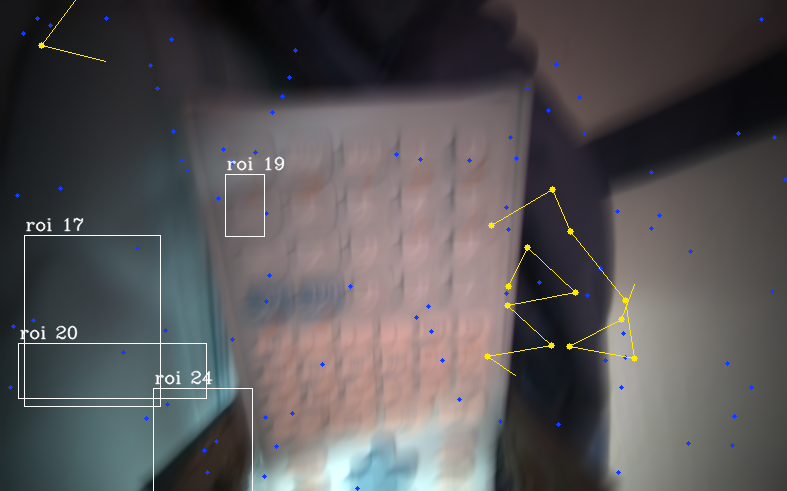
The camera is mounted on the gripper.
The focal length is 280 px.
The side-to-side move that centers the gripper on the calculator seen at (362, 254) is 0.2 inches left.
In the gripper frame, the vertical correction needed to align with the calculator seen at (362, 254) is 2.2 inches up.
